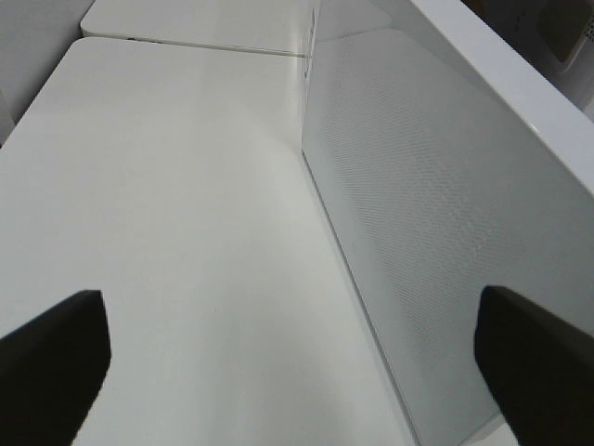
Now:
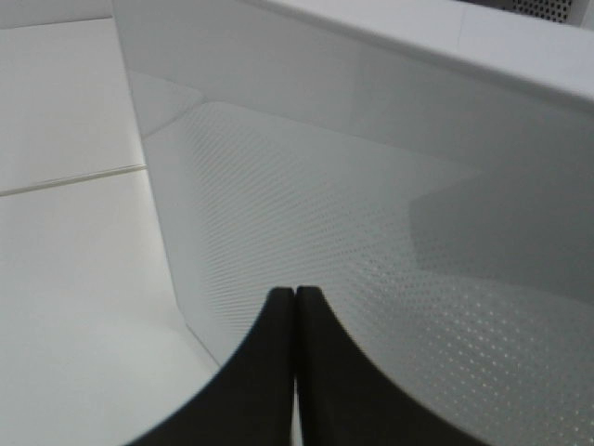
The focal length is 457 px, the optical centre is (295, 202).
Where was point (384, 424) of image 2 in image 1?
on the gripper
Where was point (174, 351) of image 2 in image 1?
[291, 163]
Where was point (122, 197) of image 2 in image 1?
[277, 70]
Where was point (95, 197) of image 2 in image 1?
[260, 65]
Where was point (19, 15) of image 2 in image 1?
out of view
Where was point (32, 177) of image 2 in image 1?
[222, 40]
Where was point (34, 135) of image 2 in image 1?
[226, 10]
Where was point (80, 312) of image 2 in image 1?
[242, 127]
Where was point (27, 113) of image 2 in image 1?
out of view
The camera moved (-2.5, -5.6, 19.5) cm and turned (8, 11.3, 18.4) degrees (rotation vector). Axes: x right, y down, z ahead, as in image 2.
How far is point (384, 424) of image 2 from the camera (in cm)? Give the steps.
Same point in image 1: it moves with the camera, so can't triangulate
Depth ≈ 6.3 cm
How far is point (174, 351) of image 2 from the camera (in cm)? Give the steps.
Same point in image 1: (291, 163)
Lens distortion: small
Without the rotation = (291, 163) rotated by (-8, -11.3, -18.4) degrees = (199, 244)
Disparity in y = 244 − 351 = -107 px
Pixels from centre = 244 − 202 = 42 px
Depth = (focal length × move down − pixels from centre × move ahead) ÷ disparity = (457 × (-5.6) − 42 × 19.5) ÷ (-107) = (-2559.2 − 819) ÷ (-107) = -3378.2 ÷ (-107) = 31.6 cm
